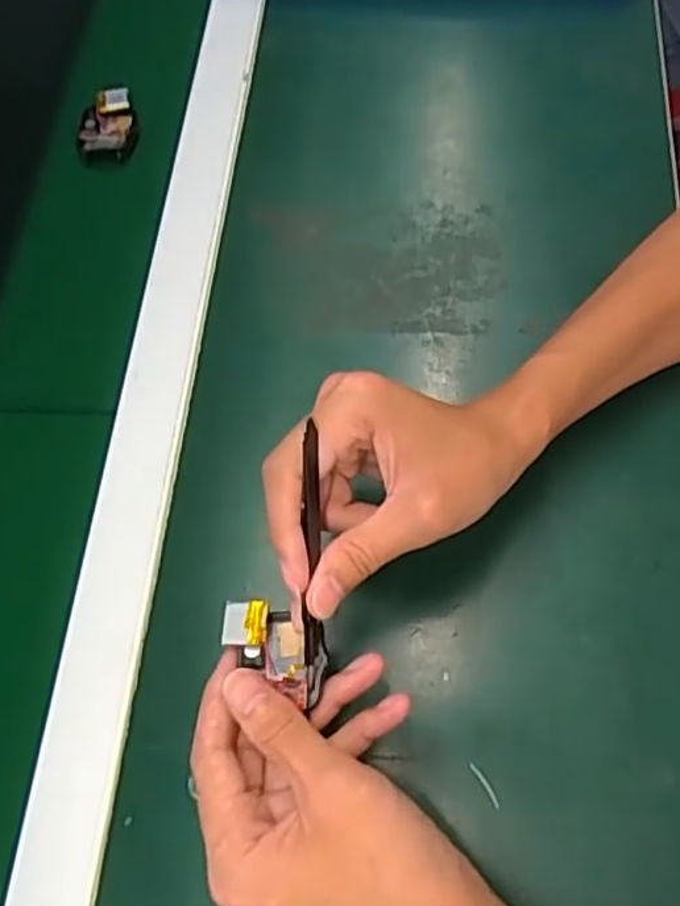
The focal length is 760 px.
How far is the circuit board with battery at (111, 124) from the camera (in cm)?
53.1
